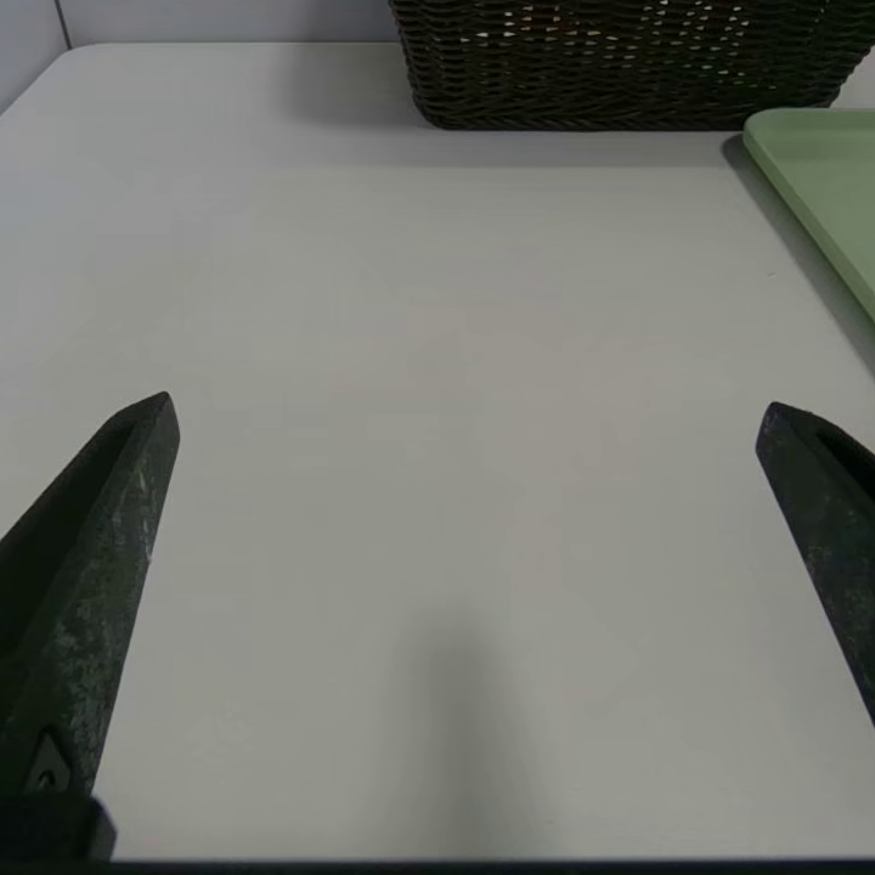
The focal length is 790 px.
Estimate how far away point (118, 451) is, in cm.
10.5
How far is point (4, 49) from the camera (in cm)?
48.3
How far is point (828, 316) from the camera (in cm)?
30.8
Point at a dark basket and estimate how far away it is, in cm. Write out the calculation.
Position in the image: (637, 67)
Edge pixels: (406, 65), (856, 65)
Span in pixels = 856 − 406 = 450 px
Actual span ≈ 24.0 cm
Depth = focal length × actual span / span in pixels = 790 × 24.0 / 450 = 42.1 cm
